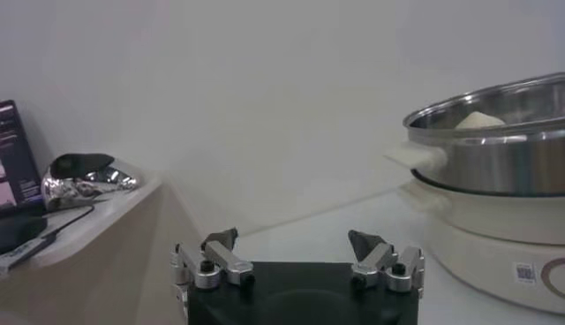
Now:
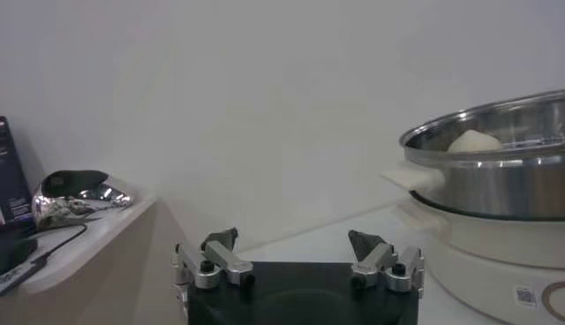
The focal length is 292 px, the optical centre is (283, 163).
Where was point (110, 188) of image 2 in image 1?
[117, 171]
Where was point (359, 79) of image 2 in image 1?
[364, 63]
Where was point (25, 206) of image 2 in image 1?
[34, 188]
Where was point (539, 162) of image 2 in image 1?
[544, 137]
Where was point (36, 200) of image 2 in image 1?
[45, 183]
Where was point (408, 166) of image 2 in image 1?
[411, 146]
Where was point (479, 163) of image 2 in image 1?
[483, 140]
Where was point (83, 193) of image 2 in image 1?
[90, 176]
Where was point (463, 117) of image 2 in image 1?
[468, 99]
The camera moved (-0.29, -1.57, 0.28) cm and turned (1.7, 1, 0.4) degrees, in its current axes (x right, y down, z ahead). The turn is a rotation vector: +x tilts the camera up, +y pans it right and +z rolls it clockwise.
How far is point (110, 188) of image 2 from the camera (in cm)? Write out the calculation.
In image 1: (117, 171)
Lens distortion: small
With the camera's turn undone = (117, 171) rotated by (-1.7, -1, -0.4) degrees = (110, 181)
Shift in y = 181 - 188 = -7 px, too small to triangulate
Estimated depth ≈ 62.7 cm
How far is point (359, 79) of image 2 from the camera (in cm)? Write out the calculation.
In image 1: (364, 63)
Lens distortion: small
With the camera's turn undone = (364, 63) rotated by (-1.7, -1, -0.4) degrees = (357, 72)
Shift in y = 72 - 79 = -7 px, too small to triangulate
Estimated depth ≈ 67.3 cm
